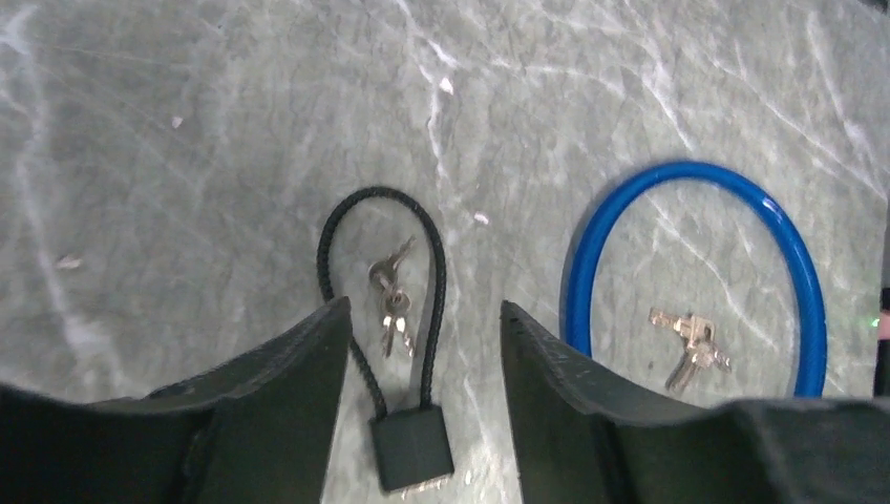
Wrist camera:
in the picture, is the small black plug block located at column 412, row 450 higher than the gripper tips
no
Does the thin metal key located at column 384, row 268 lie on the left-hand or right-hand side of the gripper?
left
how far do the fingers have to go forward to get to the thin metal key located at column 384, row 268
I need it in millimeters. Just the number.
55
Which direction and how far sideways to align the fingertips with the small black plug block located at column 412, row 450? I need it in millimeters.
7 to the left
